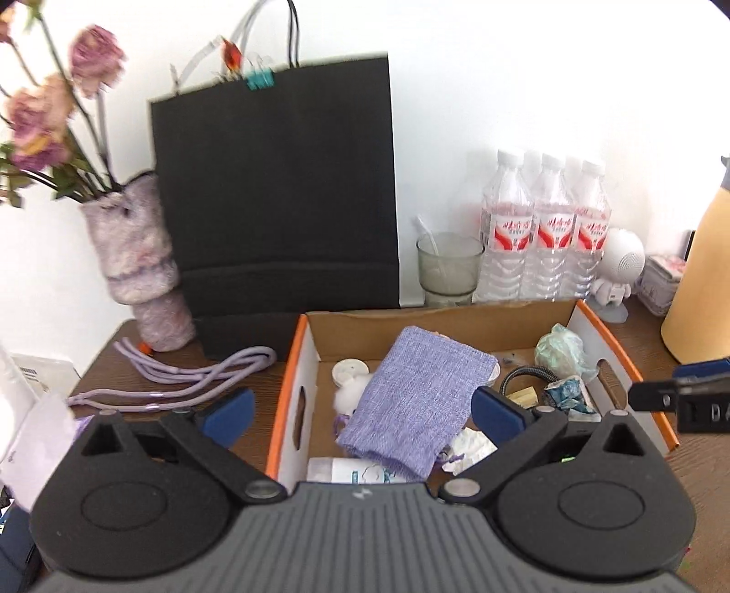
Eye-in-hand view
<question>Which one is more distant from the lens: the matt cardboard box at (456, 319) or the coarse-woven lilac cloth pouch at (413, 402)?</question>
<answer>The matt cardboard box.</answer>
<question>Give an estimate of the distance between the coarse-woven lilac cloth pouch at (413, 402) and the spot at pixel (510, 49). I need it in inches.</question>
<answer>16.0 inches.</answer>
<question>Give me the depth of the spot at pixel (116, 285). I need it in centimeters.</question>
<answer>34.7 centimeters.</answer>
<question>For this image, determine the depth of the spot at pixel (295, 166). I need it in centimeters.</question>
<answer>29.0 centimeters.</answer>
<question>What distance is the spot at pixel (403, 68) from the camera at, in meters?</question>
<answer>0.319 meters.</answer>
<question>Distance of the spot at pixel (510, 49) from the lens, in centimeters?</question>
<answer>29.3 centimeters.</answer>
